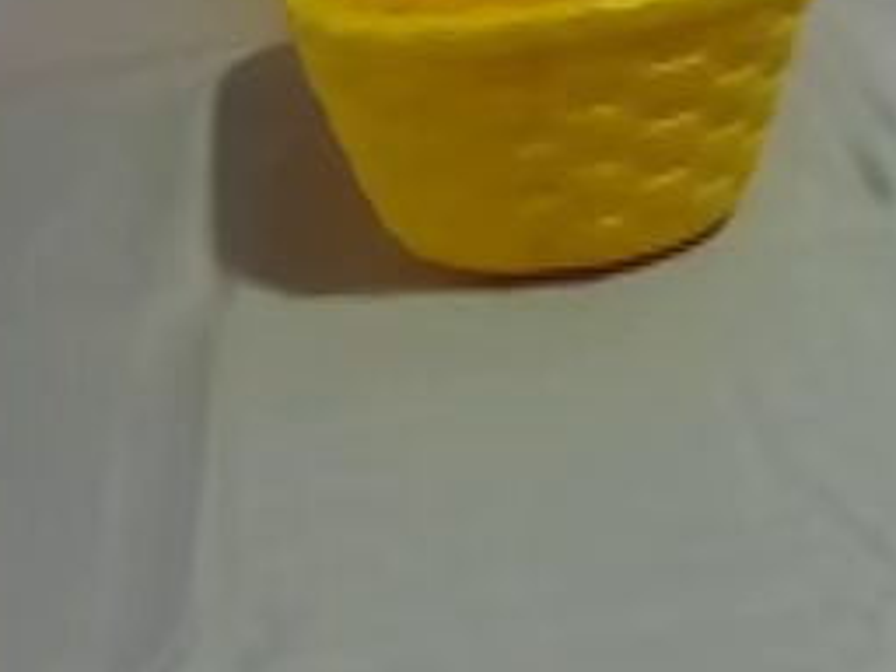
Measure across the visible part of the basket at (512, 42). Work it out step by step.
Physical size ≈ 16.7 cm
Edge pixels: (302, 52), (792, 30)
Size in the image = √((792 − 302)² + (52 − 30)²) = 490 px
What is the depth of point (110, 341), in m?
0.482
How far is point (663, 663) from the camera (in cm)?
36.6
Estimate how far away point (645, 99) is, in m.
0.441
